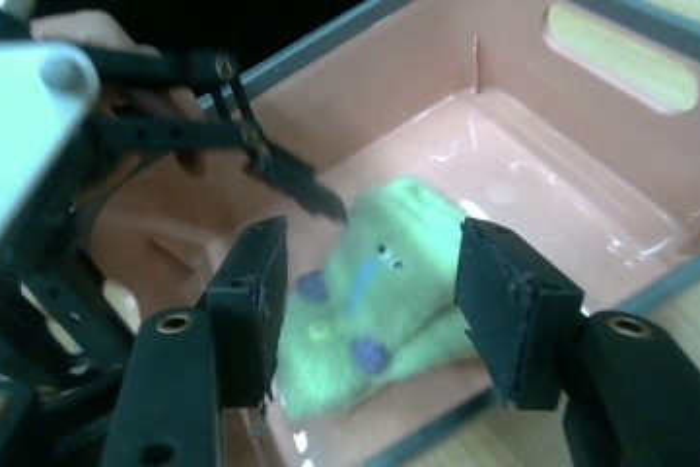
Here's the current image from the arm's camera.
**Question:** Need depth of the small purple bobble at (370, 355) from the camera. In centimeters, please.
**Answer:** Around 17.7 cm.

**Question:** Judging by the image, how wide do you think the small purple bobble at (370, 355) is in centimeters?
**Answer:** Close to 1.7 cm.

